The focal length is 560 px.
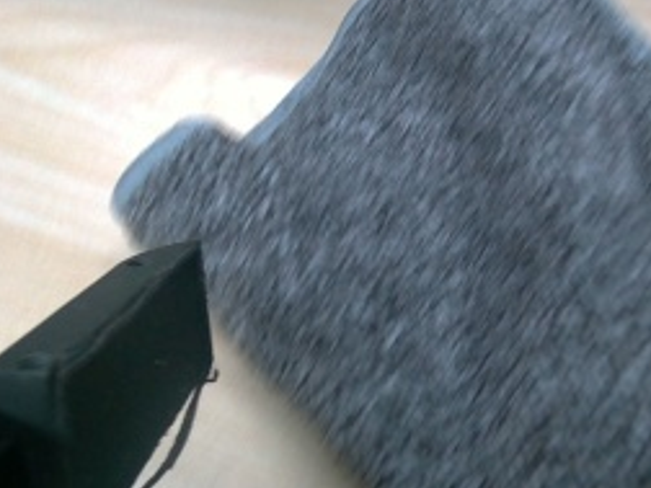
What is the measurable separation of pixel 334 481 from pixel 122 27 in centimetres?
16.8

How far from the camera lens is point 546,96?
4.73 inches

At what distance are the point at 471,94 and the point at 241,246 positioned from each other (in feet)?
0.213

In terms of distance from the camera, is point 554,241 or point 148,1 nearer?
point 554,241

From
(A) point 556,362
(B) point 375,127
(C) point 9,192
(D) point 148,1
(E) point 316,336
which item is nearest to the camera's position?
(A) point 556,362

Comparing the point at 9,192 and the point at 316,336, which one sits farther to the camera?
the point at 9,192

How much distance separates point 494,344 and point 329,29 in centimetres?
13.0

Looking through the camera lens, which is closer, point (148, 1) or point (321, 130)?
point (321, 130)

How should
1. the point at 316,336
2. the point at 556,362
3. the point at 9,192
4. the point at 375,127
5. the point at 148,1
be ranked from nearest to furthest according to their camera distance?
the point at 556,362 → the point at 316,336 → the point at 375,127 → the point at 9,192 → the point at 148,1

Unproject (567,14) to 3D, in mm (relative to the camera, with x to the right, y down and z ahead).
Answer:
(57, -55, 125)

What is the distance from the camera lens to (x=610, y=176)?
0.107 m

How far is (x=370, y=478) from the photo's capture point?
0.104 m

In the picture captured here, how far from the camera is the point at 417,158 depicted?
0.450 feet

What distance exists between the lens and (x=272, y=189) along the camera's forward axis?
13.2 cm

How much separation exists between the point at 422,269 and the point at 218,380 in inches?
2.18

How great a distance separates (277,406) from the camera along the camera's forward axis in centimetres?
13.3

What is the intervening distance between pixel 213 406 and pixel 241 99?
0.310ft

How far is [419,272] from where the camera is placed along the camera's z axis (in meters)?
0.123

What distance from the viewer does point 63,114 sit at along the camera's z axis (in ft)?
0.620

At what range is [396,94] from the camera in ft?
0.480

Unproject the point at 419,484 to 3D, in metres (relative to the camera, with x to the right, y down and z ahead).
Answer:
(0.017, 0.043, 0.101)

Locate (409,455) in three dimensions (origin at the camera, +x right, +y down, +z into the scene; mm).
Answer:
(16, 39, 103)
